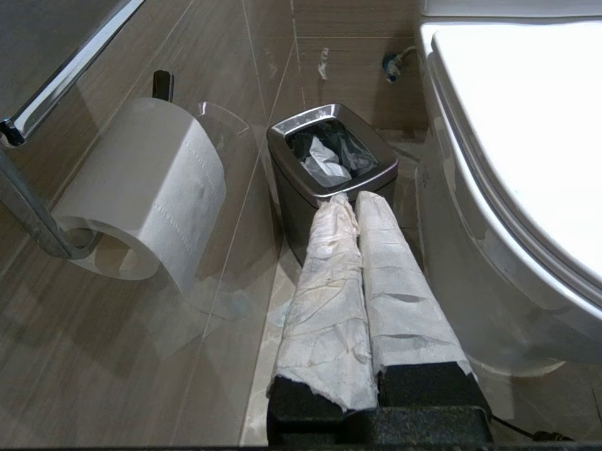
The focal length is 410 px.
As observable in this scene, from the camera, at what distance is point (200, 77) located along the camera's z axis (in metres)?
0.479

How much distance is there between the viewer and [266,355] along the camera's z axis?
0.722 meters

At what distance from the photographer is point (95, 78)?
0.305m

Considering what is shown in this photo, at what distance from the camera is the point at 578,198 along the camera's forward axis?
1.257 feet

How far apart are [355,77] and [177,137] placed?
89.1 centimetres

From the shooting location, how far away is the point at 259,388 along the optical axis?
694 mm

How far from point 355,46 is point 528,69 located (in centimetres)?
52.9

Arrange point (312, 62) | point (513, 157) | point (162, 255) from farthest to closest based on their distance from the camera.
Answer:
point (312, 62), point (513, 157), point (162, 255)

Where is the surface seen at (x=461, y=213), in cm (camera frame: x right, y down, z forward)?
(19.0, -1.4, 47.8)

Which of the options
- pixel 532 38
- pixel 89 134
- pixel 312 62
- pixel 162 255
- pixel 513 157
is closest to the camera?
pixel 162 255

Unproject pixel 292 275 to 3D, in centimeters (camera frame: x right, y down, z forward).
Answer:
(-1.9, 10.3, 83.4)

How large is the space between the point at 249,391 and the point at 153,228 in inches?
21.56

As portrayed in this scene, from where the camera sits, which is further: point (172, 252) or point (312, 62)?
point (312, 62)

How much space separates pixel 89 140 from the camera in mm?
298

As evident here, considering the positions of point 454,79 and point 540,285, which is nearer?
point 540,285

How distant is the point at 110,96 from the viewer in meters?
0.322

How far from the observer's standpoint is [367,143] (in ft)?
2.276

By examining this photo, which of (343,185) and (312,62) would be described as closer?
(343,185)

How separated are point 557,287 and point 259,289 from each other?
0.482 metres

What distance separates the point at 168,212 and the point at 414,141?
3.305 ft

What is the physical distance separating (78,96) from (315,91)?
0.861 meters

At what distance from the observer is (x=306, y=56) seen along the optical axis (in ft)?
3.327

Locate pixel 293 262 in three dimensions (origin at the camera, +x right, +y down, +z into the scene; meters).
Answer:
(-0.018, 0.077, 0.839)
